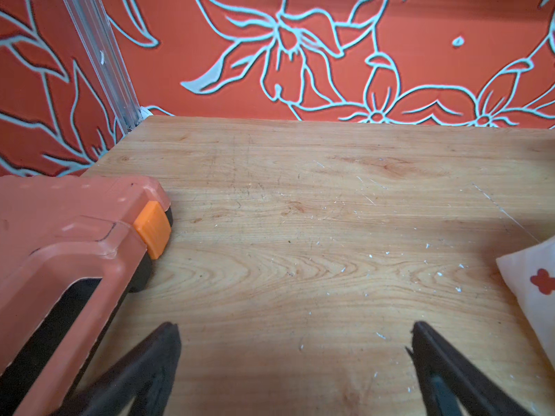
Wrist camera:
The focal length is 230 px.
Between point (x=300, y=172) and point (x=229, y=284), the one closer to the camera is point (x=229, y=284).
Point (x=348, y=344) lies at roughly 17.1 cm from the camera.
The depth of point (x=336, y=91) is 43.8 cm.
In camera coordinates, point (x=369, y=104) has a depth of 45.1 cm.
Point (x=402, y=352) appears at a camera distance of 16.5 cm.
